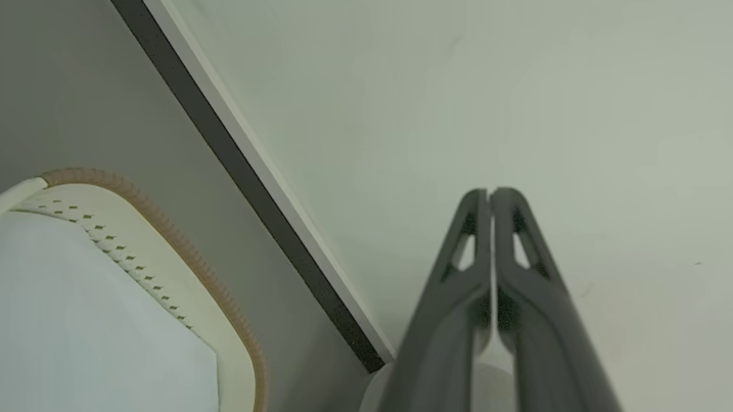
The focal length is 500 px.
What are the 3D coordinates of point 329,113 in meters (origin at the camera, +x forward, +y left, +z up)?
(0.657, 0.045, 0.118)

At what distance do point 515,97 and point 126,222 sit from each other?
410mm

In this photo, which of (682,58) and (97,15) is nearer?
(682,58)

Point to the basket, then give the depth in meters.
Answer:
[163,255], 0.489 meters

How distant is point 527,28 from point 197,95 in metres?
0.43

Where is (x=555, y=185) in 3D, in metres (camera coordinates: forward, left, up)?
(0.624, -0.247, 0.025)

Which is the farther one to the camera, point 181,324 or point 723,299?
point 723,299

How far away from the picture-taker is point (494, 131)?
603mm

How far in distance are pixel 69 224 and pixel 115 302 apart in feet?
0.26

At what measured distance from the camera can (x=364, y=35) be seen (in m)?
0.58

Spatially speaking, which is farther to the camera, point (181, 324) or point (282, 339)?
point (282, 339)

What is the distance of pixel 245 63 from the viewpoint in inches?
25.43

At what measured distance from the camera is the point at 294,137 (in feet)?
2.28

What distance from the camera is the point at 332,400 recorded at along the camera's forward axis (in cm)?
86.9

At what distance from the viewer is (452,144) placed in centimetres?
63.2

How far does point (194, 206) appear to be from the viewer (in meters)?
0.70

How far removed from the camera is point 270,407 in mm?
752

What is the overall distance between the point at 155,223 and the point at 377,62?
0.29 metres
